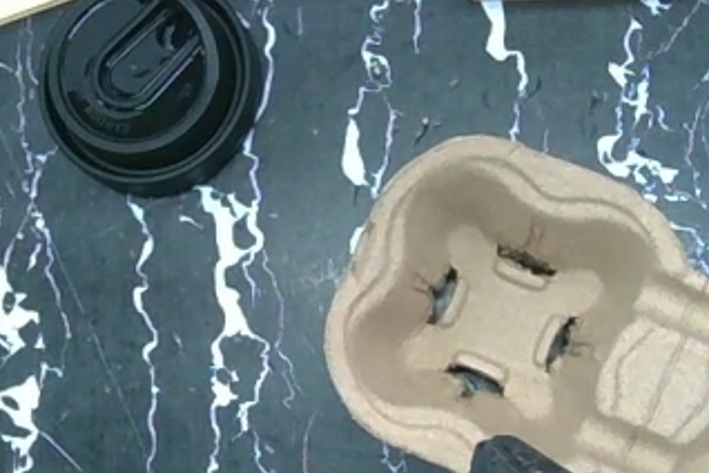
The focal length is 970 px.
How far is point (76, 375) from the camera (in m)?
0.409
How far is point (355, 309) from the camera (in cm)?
32.4
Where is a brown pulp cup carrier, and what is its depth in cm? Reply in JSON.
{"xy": [690, 375], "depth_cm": 29.8}
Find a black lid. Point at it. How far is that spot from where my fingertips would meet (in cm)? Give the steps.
Where the fingertips would meet: at (224, 455), depth ~ 14.9 cm
Black lid: at (150, 81), depth ~ 37.4 cm
Ahead = object depth - fingertip depth = 37.4 - 14.9 = 22.5 cm
Right of the fingertips ~ -4.1 cm
Down from the fingertips ~ -11.8 cm
Straight-line distance = sqrt(ahead**2 + right**2 + down**2) = sqrt(22.5**2 + (-4.1)**2 + (-11.8)**2) = 25.7 cm
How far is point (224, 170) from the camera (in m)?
0.399
